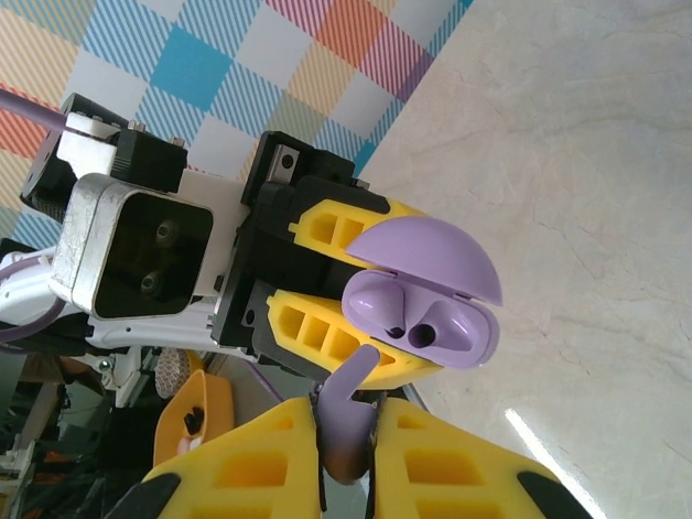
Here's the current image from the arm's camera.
Input: Is it more than 10 inches from the camera to the surface at <525, 172>?
A) Yes
B) No
Output: A)
Input: Which is nearer in depth, the surface at <118, 469> or the surface at <483, 464>?
A) the surface at <118, 469>
B) the surface at <483, 464>
Output: B)
Input: Which one is closer to the lens, the surface at <445, 129> or the surface at <583, 34>, in this image?
A) the surface at <583, 34>
B) the surface at <445, 129>
Output: A)
Input: Tell me how far into the scene the surface at <327, 24> sits, measured from the camera.
A) 25 inches
B) 79 inches
C) 14 inches
D) 45 inches
Output: A)
Input: The surface at <327, 24> is how far from the surface at <583, 34>?
A) 5 inches
B) 7 inches
C) 10 inches
D) 14 inches
Output: D)
Input: the depth at the surface at <160, 122>?
A) 16 inches
B) 39 inches
C) 25 inches
Output: C)
